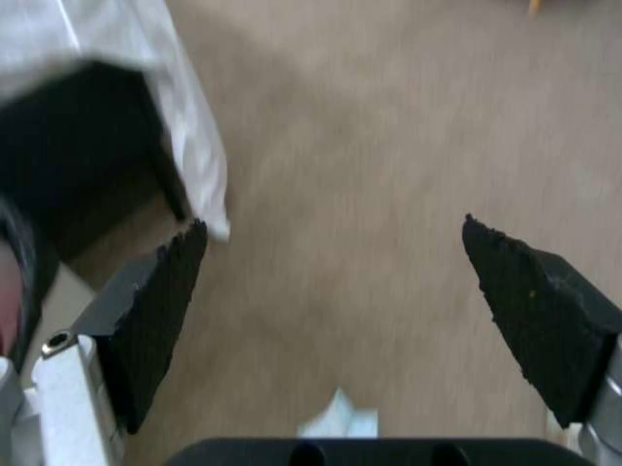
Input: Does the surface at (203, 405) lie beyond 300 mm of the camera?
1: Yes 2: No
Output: 1
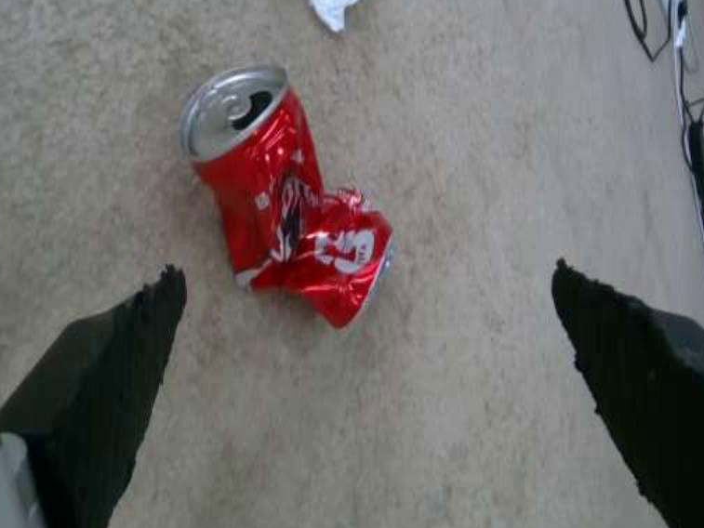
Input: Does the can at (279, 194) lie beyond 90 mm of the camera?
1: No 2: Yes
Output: 2
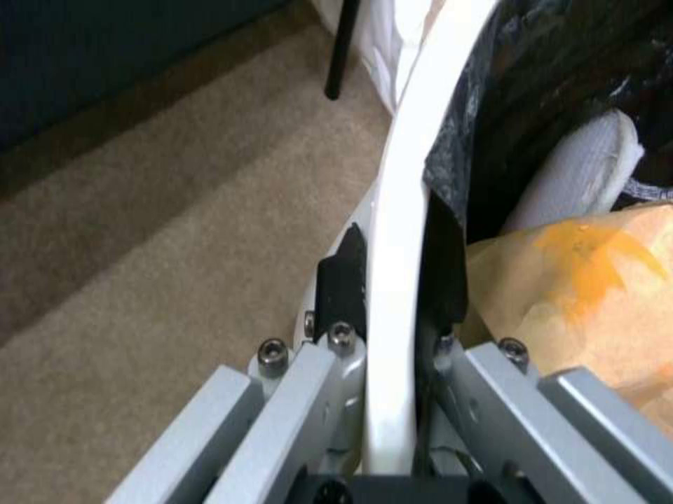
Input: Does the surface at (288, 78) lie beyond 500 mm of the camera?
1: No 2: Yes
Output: 2
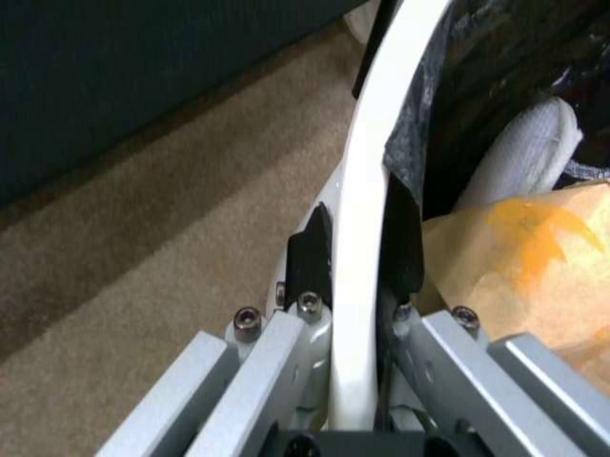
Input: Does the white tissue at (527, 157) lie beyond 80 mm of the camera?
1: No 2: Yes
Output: 2
